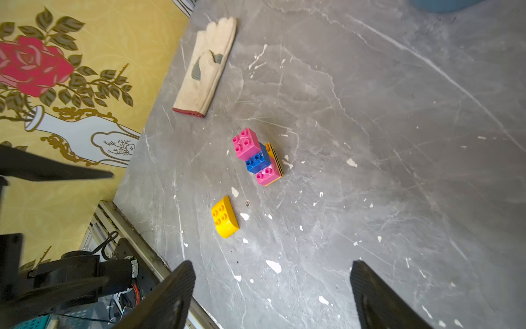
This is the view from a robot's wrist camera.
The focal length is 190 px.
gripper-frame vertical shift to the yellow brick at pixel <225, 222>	0.139 m down
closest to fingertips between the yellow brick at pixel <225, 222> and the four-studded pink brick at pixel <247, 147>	the four-studded pink brick
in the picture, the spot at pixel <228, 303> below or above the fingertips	below
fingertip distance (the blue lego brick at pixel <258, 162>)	0.188 m
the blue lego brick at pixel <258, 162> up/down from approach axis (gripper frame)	0.031 m down
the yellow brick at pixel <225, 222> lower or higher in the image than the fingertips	higher
